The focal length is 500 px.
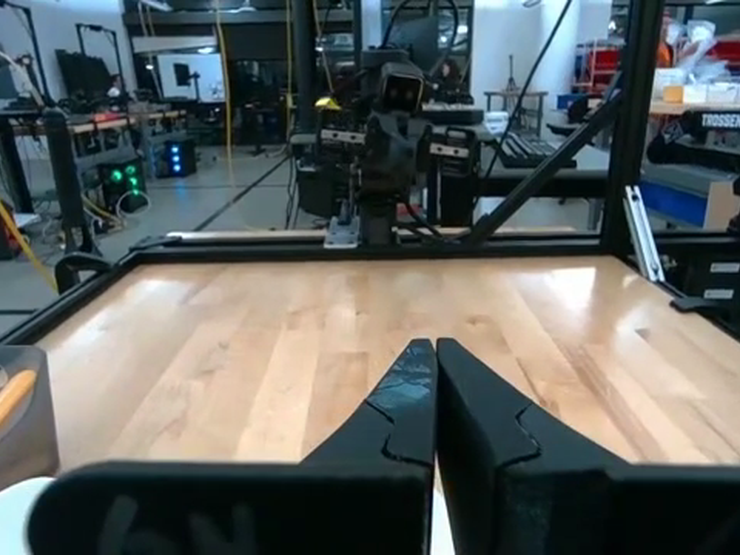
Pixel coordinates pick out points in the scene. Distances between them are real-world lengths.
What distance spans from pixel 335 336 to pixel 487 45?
3.963 m

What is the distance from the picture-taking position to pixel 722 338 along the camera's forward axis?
496 millimetres

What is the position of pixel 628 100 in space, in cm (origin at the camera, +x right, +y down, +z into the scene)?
(35.1, -24.0, 66.8)

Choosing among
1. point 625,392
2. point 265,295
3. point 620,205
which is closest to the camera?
point 625,392

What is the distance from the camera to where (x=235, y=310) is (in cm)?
60.1

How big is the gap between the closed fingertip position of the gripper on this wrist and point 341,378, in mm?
350

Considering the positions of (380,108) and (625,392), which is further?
(380,108)

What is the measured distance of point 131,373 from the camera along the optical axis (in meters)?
0.470

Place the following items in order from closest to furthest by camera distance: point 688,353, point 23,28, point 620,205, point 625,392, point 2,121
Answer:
point 625,392
point 688,353
point 620,205
point 2,121
point 23,28

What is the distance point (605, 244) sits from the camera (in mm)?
753

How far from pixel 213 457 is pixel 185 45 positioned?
4.959 meters

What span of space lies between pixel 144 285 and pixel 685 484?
733 millimetres

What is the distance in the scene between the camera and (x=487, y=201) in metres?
1.169

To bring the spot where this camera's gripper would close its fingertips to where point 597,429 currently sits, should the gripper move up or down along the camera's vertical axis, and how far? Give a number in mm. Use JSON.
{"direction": "down", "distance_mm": 93}

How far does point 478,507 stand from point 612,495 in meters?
0.039

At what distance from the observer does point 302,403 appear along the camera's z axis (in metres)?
0.415

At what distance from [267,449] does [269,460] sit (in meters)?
0.012

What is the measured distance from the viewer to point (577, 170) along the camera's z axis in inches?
42.71

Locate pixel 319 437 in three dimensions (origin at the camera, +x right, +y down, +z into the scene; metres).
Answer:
(-0.037, 0.119, 0.373)

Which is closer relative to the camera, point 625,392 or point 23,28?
point 625,392

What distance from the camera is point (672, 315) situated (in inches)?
21.73

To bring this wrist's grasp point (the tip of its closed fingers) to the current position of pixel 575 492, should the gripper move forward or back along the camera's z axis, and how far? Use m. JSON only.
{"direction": "back", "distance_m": 0.065}

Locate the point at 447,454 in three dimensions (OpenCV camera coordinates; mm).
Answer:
(14, 31, 87)

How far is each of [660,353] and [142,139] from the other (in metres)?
4.814

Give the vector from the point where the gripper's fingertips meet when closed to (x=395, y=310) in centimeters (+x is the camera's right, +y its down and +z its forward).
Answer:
(1.7, 1.9, 47.7)

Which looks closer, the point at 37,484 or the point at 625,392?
the point at 37,484

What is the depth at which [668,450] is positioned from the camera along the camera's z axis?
1.114ft
